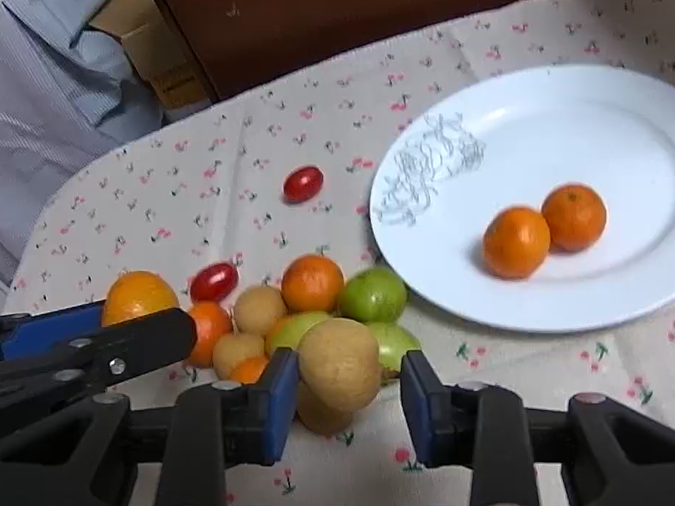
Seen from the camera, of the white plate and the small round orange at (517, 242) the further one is the white plate.
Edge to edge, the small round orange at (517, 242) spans 3.4 cm.
